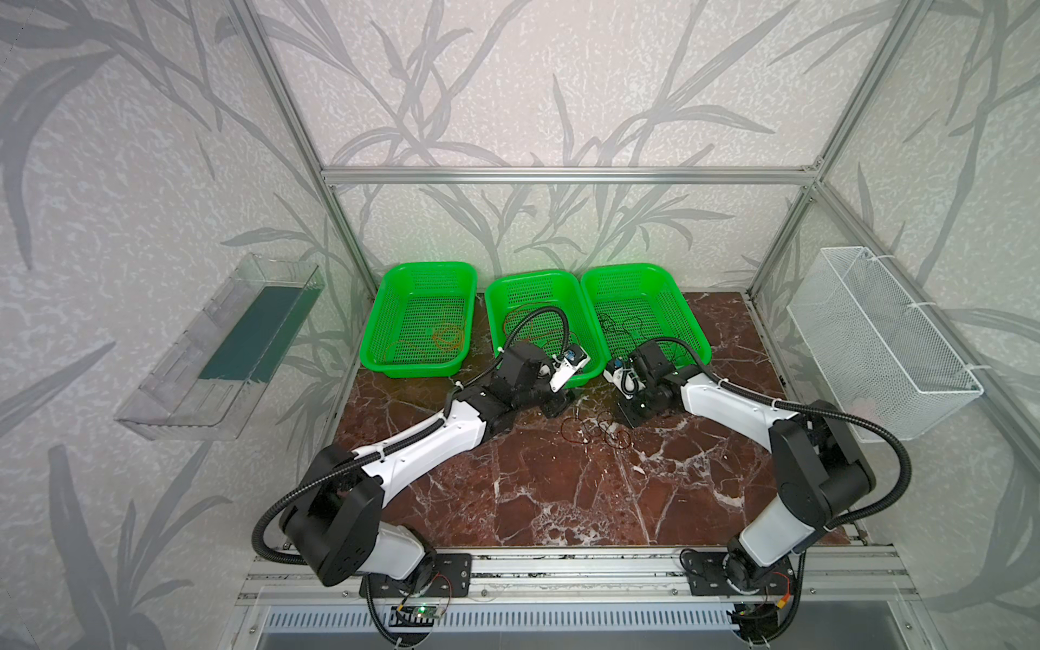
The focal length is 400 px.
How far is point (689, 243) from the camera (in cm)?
116.3
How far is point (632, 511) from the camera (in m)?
0.83
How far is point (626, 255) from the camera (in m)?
1.19
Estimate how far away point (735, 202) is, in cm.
105.7
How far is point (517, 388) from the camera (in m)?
0.64
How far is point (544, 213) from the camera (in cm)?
107.9
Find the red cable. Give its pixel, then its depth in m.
(505, 323), 1.159 m
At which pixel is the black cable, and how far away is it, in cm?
(615, 324), 114.2 cm
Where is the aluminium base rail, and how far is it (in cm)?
(892, 574), 77.0 cm
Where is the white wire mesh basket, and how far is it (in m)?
(907, 382), 0.615 m
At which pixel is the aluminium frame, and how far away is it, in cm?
(812, 176), 96.5 cm
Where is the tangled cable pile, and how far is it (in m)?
(595, 430), 0.950 m
